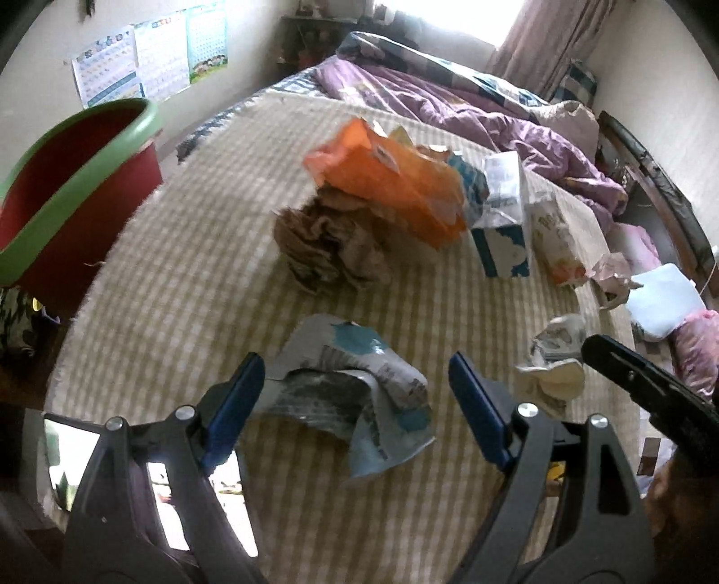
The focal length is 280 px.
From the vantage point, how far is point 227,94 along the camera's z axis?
1606mm

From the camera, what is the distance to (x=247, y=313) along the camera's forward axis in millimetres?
151

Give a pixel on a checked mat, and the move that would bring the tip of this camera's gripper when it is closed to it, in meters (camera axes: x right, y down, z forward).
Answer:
(189, 252), offset (-0.114, -0.055, 0.032)

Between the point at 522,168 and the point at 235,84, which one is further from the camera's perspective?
the point at 235,84

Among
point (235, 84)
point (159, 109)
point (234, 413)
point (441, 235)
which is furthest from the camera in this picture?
point (235, 84)

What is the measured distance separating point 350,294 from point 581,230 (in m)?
0.333

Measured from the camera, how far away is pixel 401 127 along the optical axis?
221 mm

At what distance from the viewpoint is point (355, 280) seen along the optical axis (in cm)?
15.1

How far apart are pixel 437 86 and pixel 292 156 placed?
1402 mm

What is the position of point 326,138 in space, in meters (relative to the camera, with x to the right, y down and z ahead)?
(-0.032, -0.146, 0.254)

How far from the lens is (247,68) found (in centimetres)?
163.3

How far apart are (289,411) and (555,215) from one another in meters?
0.267

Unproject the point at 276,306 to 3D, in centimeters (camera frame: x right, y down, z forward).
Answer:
(-4.8, 1.5, 15.7)

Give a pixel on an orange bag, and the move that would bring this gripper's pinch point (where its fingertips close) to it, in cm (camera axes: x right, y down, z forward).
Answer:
(396, 180), offset (1.9, -8.4, -0.3)

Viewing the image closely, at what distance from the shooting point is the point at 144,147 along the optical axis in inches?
5.85

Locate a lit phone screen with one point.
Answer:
(72, 454)

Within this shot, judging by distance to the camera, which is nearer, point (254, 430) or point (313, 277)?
point (254, 430)

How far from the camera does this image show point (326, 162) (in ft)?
0.406

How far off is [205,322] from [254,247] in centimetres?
5.9

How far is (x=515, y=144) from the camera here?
34.31 inches
